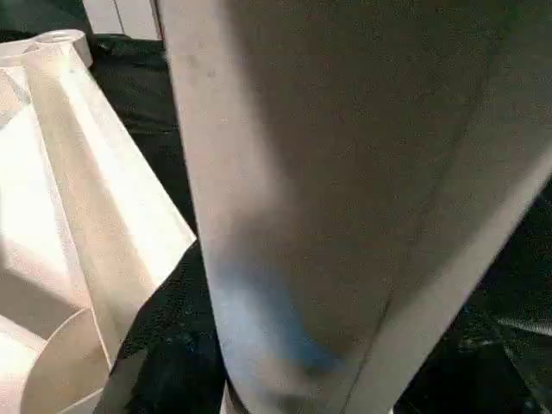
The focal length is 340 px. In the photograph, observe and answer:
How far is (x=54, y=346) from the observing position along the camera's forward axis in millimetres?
168

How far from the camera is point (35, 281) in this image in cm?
20.7

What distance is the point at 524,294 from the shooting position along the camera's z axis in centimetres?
22.3

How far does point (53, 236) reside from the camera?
0.775 ft

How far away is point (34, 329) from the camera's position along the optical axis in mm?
185

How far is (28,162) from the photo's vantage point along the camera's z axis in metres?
0.298

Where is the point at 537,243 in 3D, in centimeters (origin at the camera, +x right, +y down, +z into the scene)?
(19.5, 2.6, 25.4)

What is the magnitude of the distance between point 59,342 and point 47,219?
0.115 m

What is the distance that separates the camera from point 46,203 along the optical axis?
26.1cm

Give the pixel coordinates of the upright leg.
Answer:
(345, 172)

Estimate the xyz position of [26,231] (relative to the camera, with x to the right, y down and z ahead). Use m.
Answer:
(-0.176, 0.016, 0.239)

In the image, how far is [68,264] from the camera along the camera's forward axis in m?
0.218
